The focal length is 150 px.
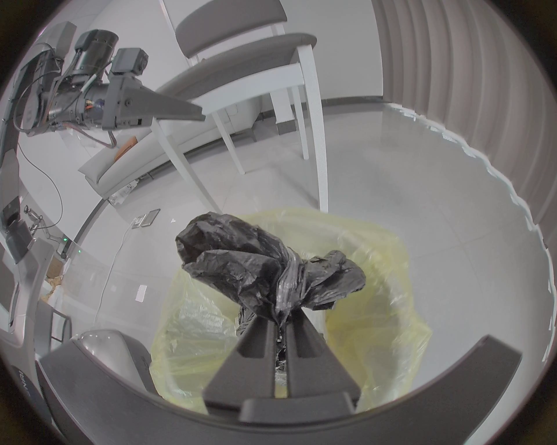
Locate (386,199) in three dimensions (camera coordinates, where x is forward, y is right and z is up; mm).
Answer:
(433, 359, 78)

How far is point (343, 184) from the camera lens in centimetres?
52.4

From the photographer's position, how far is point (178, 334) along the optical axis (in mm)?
115

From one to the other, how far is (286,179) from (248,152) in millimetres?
496

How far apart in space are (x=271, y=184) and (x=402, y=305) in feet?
2.00

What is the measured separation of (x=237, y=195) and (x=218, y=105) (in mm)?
441

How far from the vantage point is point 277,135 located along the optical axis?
1042 millimetres

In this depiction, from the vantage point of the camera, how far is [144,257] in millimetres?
550

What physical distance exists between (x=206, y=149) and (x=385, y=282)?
67.93 inches

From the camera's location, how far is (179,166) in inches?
12.46

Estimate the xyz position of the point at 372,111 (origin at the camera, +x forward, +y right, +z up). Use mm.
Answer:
(1072, 877, 1045)

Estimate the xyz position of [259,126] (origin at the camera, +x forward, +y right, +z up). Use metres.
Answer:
(1.368, -0.207, 0.981)

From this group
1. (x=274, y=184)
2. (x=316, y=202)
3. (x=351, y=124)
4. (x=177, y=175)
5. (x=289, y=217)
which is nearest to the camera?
(x=289, y=217)

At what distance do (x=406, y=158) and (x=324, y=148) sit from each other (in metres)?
0.58

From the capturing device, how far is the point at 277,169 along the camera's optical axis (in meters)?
0.71

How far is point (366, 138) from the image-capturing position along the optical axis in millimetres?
730

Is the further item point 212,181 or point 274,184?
point 212,181

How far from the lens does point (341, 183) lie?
0.54 m

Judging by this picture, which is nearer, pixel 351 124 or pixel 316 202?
pixel 316 202

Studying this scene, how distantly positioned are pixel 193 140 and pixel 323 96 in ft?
4.67

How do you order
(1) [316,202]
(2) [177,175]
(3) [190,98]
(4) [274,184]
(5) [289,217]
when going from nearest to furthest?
(5) [289,217]
(3) [190,98]
(1) [316,202]
(4) [274,184]
(2) [177,175]

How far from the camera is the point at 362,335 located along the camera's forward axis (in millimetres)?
110
